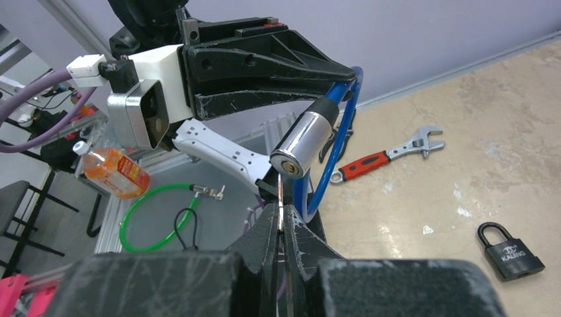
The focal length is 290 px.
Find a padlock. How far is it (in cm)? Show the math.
Position in the image: (515, 263)
Opposite edges: (492, 266), (519, 239)
Size in pixels = √((519 − 492)² + (266 − 239)²) = 38 px
Actual size ≈ 5.8 cm
Distance = focal length × actual size / size in pixels = 290 × 5.8 / 38 = 44.3 cm
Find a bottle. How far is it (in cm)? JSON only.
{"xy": [112, 170], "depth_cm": 70.3}
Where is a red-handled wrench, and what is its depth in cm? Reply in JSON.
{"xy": [417, 144], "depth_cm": 59.6}
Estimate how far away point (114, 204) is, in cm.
82.4
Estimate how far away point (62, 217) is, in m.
2.26
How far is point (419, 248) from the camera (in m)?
0.49
